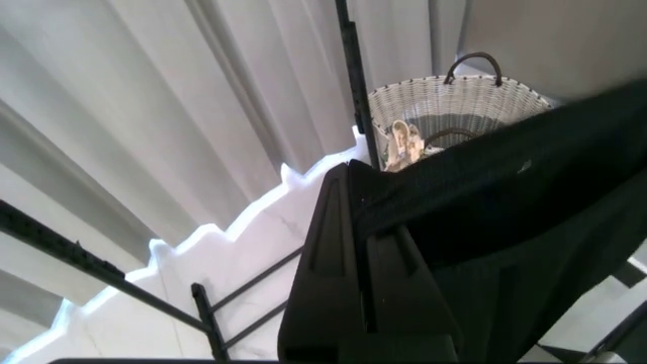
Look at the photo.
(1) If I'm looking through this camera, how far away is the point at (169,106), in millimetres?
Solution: around 1012 millimetres
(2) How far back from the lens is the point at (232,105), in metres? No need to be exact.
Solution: around 1.11 metres
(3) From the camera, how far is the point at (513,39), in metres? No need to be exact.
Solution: around 1.43 metres
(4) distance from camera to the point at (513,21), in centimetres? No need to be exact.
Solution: around 139 centimetres
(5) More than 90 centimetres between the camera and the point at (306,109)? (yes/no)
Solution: yes
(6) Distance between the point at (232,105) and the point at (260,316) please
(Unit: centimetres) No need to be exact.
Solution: around 72 centimetres
